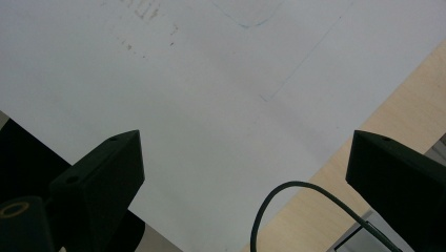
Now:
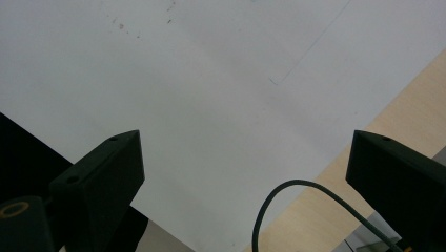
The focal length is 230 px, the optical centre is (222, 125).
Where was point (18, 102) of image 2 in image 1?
[32, 112]
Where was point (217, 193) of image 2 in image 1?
[211, 200]
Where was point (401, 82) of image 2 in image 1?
[376, 100]
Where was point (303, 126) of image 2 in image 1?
[290, 138]
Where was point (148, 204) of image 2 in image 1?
[146, 208]
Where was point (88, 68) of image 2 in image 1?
[98, 83]
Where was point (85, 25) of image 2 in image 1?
[97, 46]
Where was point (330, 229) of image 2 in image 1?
[318, 236]
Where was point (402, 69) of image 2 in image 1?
[377, 89]
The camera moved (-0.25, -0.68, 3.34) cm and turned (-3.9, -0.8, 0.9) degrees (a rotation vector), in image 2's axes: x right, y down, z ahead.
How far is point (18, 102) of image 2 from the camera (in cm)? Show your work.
Same point in image 1: (32, 112)
Lens distortion: small
With the camera's turn undone = (32, 112) rotated by (3.9, 0.8, -0.9) degrees = (36, 99)
Parallax in x = 36 − 18 = 18 px
Pixels from centre = 36 − 222 = -186 px
Depth = (focal length × move right − pixels from centre × move ahead) / parallax = (230 × (-0.25) − (-186) × 3.34) / 18 = (-57.5 − (-621.24)) / 18 = 563.74 / 18 = 31.3 cm
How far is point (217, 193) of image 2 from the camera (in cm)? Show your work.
Same point in image 1: (211, 200)
Lens distortion: small
With the camera's turn undone = (211, 200) rotated by (3.9, 0.8, -0.9) degrees = (215, 183)
Parallax in y = 183 − 193 = -10 px
Pixels from centre = 183 − 125 = 58 px
Depth = (focal length × move down − pixels from centre × move ahead) / parallax = (230 × (-0.68) − 58 × 3.34) / (-10) = (-156.4 − 193.72) / (-10) = -350.12 / (-10) = 35.0 cm
